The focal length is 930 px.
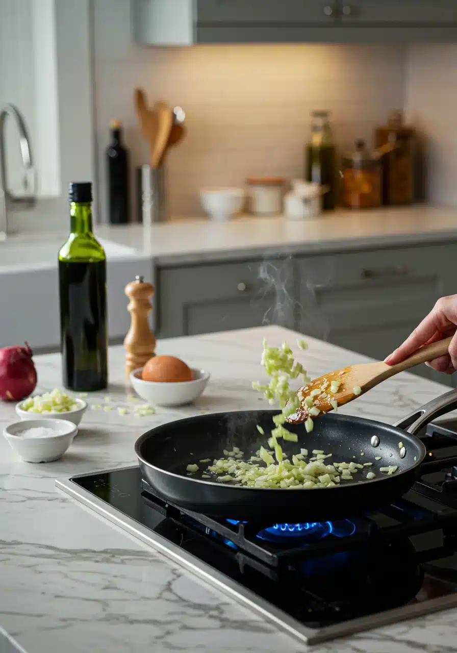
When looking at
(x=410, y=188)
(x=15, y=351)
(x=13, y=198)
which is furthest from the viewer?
(x=410, y=188)

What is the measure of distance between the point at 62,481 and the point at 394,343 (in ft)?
7.23

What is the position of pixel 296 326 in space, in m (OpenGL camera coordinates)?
(0.22, 0.00, -3.08)

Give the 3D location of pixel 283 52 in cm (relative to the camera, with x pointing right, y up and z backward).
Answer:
(22, 108, -367)

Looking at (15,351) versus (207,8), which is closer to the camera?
(15,351)

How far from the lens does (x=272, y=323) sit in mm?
3115

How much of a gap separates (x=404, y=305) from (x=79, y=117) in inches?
52.8

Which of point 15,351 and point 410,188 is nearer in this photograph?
point 15,351

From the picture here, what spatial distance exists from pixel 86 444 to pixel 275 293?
1823mm

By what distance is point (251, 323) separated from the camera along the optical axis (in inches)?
119

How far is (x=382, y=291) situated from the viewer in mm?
3184

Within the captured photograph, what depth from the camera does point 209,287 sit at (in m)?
2.92

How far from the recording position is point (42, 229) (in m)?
3.42

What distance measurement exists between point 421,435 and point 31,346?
1.56 metres

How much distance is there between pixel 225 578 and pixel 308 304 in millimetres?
2227

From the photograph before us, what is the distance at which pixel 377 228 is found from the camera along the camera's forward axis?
325 cm

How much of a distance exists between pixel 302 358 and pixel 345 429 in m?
0.62

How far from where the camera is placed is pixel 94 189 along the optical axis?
3.46 meters

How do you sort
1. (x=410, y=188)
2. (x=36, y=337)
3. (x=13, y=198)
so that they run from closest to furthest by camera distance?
(x=36, y=337) < (x=13, y=198) < (x=410, y=188)

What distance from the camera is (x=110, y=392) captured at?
167 centimetres

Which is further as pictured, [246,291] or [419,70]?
[419,70]

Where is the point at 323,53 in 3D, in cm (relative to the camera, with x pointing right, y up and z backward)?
(38, 110, -377)

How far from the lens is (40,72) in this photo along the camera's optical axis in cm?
339
